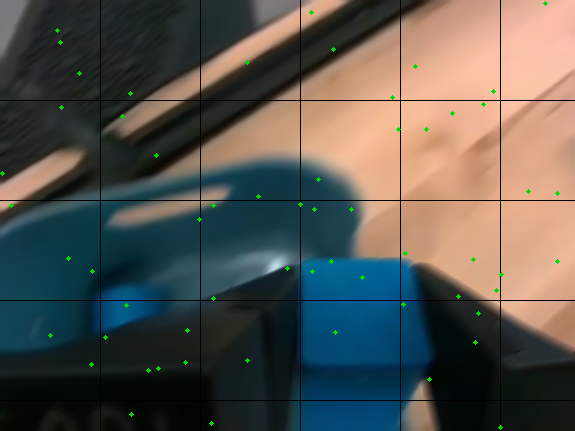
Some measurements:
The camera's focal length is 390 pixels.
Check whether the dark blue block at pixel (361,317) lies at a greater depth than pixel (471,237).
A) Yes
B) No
B) No
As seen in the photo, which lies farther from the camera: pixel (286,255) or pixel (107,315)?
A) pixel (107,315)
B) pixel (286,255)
B) pixel (286,255)
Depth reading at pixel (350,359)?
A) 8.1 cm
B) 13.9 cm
A) 8.1 cm
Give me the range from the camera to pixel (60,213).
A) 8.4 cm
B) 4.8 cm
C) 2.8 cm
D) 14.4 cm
D) 14.4 cm
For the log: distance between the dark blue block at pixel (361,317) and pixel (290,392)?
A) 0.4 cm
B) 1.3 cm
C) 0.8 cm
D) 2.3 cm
D) 2.3 cm
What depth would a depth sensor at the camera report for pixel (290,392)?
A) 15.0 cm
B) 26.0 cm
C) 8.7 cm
C) 8.7 cm
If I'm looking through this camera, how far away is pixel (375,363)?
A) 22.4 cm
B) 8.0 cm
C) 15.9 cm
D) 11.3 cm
B) 8.0 cm
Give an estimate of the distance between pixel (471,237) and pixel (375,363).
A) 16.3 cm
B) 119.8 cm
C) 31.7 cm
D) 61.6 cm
A) 16.3 cm
